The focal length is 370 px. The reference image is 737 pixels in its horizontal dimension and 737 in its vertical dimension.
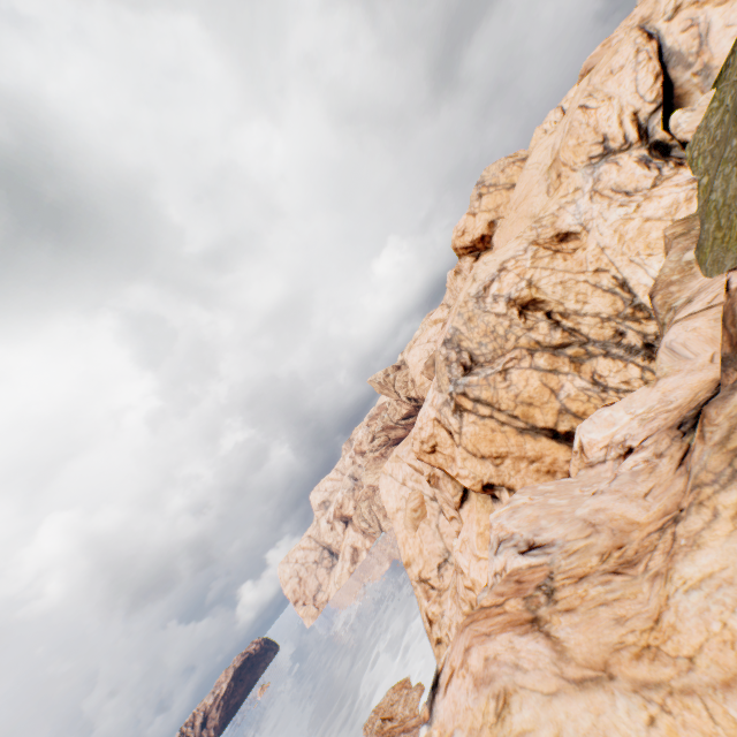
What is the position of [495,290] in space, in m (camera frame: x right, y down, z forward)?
(9.53, -5.82, 27.61)

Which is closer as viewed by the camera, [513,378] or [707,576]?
[707,576]

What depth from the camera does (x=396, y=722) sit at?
41.2 meters

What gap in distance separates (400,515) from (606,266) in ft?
145

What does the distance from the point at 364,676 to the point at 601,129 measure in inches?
3129

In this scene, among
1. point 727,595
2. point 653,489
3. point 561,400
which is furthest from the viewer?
point 561,400

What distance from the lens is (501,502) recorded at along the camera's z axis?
98.3 ft

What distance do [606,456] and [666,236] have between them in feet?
51.9

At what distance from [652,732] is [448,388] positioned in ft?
82.3

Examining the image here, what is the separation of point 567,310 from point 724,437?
18268 millimetres

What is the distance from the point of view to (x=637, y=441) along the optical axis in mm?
14266

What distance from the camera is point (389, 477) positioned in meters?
57.9

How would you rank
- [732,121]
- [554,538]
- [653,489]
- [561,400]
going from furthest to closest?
[561,400] > [732,121] > [554,538] > [653,489]

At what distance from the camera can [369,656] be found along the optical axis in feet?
219

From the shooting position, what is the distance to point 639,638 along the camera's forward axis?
743cm

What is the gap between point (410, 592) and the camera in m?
72.2

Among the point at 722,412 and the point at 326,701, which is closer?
the point at 722,412

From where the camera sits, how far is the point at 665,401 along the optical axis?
48.4ft

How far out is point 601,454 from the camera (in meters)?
16.5

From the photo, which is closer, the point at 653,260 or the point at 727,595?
the point at 727,595

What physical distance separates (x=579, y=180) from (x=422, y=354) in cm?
3391

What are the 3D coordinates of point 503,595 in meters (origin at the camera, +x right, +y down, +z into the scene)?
(3.95, 6.63, 10.75)

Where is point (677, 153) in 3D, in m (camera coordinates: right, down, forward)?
(20.82, -14.46, 24.81)
